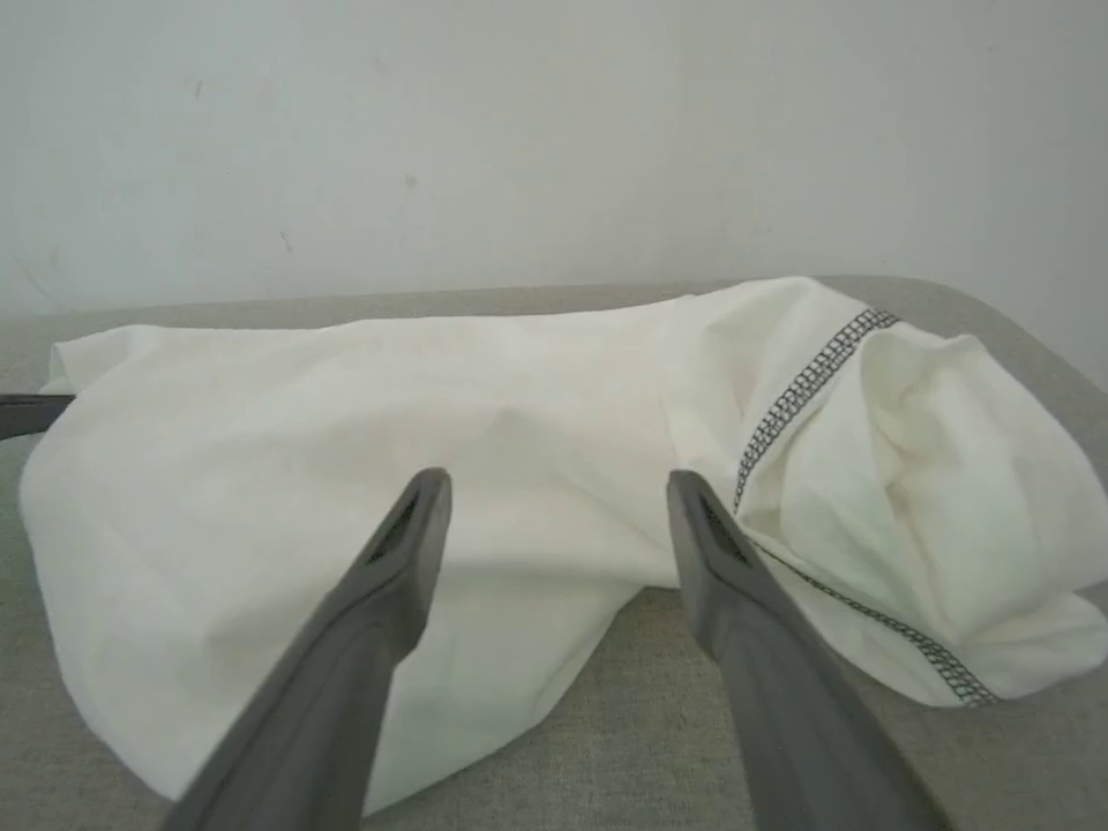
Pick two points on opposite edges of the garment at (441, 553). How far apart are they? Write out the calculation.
True size ≈ 28.1 cm
Opposite edges: (41, 583), (1107, 505)
Size in the image = sqrt((1107 - 41)^2 + (583 - 505)^2) = 1069 px
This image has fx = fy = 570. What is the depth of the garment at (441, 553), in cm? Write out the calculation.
Distance from the camera = focal length * true size / size in the image = 570 * 28.1 / 1069 = 15.0 cm
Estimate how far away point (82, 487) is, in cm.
16.2
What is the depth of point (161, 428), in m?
0.175
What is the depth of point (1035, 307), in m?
0.537
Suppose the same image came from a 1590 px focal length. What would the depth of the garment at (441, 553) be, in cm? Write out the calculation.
Distance from the camera = focal length * true size / size in the image = 1590 * 28.1 / 1069 = 41.8 cm
